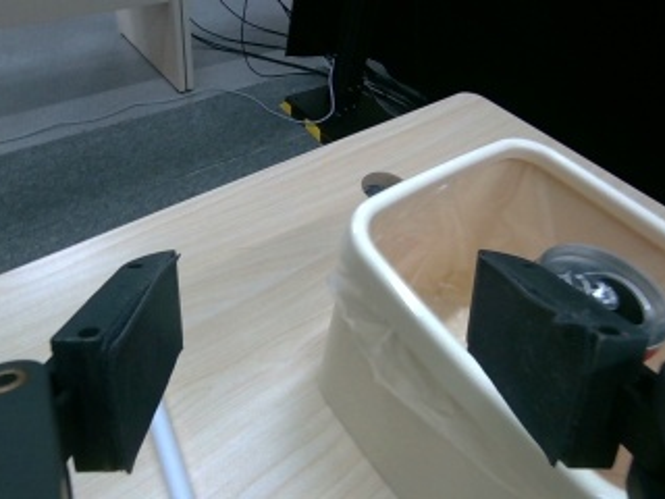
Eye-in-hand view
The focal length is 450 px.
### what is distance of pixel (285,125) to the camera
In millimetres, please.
1612 mm.

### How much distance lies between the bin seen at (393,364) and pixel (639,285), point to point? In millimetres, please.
111 mm.

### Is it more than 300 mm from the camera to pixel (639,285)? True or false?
False.

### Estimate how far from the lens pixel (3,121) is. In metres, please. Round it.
1.39 m.

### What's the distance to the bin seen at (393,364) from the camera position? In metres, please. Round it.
0.20 m.

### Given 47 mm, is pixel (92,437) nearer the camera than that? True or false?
False.

